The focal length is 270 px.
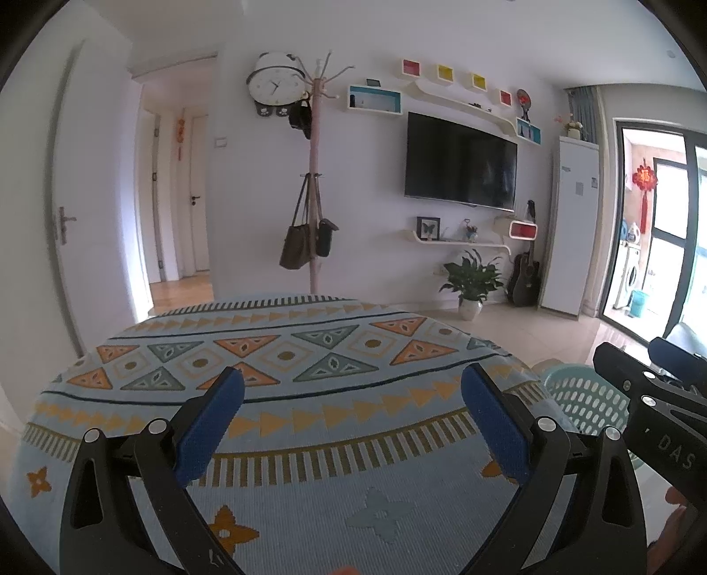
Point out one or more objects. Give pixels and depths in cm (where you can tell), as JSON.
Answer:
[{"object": "patterned blue cloth", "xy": [309, 447], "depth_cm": 18.2}, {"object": "basket", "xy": [583, 399]}]

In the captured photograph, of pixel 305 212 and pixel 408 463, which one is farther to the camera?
pixel 305 212

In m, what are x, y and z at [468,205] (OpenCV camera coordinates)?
(0.891, -0.679, 1.900)

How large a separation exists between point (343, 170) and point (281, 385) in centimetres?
162.3

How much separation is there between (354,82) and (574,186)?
2001 mm

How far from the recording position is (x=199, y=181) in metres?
2.569

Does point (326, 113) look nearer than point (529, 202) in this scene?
Yes

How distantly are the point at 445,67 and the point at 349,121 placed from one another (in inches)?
36.02

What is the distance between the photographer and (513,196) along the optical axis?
6.249ft

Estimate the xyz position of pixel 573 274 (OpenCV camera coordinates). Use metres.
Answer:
(2.015, -0.168, 1.890)

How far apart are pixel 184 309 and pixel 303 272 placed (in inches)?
55.29

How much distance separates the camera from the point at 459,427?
0.651 feet

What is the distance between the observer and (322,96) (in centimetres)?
136.8

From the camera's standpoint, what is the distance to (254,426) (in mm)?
195

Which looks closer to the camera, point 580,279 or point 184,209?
point 580,279

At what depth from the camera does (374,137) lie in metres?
1.570

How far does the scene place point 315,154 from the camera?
1.361 meters

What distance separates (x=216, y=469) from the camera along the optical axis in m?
0.149
